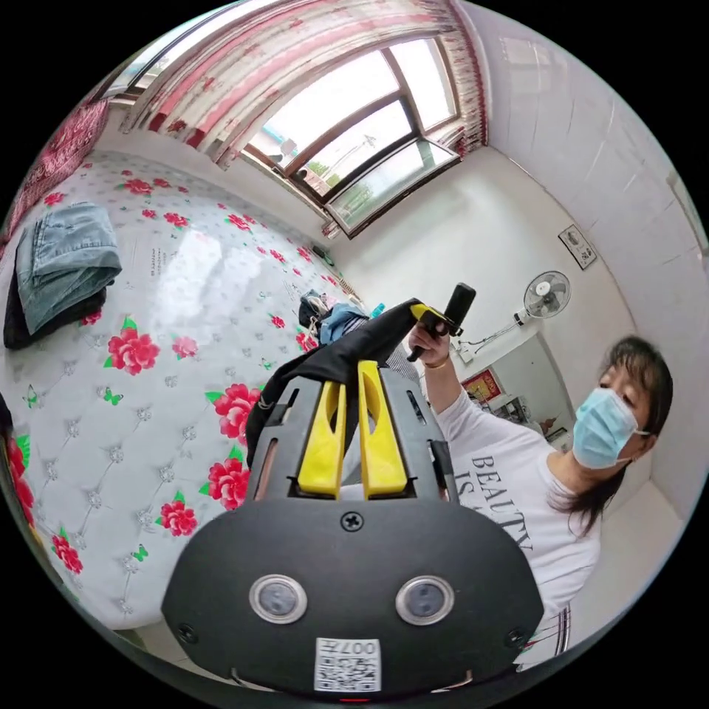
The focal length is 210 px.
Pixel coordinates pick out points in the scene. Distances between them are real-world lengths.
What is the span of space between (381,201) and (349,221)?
0.456 metres

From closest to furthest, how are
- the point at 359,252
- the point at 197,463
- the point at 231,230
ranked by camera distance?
the point at 197,463
the point at 231,230
the point at 359,252

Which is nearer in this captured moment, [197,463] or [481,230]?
[197,463]

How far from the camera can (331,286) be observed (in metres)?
2.171

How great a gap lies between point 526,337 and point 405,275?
155.9 centimetres

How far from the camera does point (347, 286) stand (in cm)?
250.2

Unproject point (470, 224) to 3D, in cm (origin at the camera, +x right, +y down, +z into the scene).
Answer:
(129.9, -153.0, 186.1)

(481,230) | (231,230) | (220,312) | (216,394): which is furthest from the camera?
(481,230)

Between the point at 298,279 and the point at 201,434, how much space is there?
1.434 m

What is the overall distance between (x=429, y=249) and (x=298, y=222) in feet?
5.100

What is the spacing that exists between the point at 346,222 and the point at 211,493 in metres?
2.665

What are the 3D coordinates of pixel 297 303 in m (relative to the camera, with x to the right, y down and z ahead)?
(-0.408, -0.388, 1.372)

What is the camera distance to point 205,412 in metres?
0.521

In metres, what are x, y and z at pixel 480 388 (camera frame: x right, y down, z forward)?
(1.445, 0.334, 2.147)

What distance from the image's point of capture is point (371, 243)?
2418mm

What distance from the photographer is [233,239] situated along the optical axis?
1.126 metres

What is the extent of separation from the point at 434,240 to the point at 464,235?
1.189 feet

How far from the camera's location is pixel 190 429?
0.452 metres

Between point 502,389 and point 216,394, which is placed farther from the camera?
point 502,389

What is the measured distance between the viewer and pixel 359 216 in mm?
2137

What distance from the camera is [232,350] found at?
732 millimetres

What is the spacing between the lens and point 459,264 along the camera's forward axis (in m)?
2.007

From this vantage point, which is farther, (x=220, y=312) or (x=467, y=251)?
(x=467, y=251)
